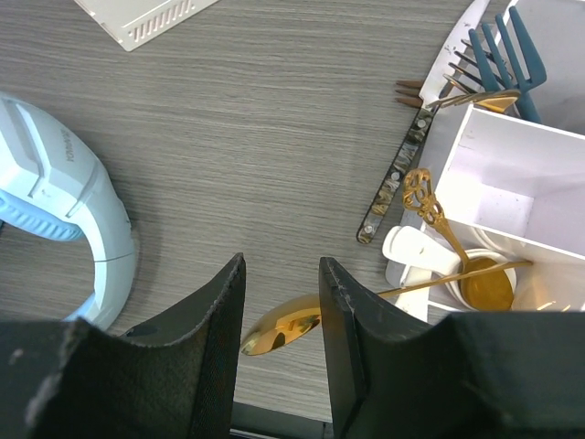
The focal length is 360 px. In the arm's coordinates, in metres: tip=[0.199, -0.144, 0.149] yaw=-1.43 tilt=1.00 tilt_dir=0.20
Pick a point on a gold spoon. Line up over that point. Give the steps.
Gold spoon: at (488, 292)
Spot straight below the gripper: (304, 265)
Error right in the picture ≈ 0.126 m
Error up in the picture ≈ -0.019 m
Picture right, in the arm's axes = (cos(yaw), sin(yaw)) = (cos(-1.43), sin(-1.43)) = (0.140, -0.990)
Picture up, in the arm's axes = (-sin(yaw), cos(yaw)) = (0.990, 0.140)
Move = error right * picture right + error up * picture up = 0.126 * (0.140, -0.990) + (-0.019) * (0.990, 0.140) = (-0.001, -0.127) m
New position = tip + move = (0.199, -0.144) + (-0.001, -0.127) = (0.198, -0.271) m
Distance to move = sqrt((-0.001)^2 + (-0.127)^2) = 0.127 m
Already lined up (within 0.02 m)? 0.127 >= 0.02, so no
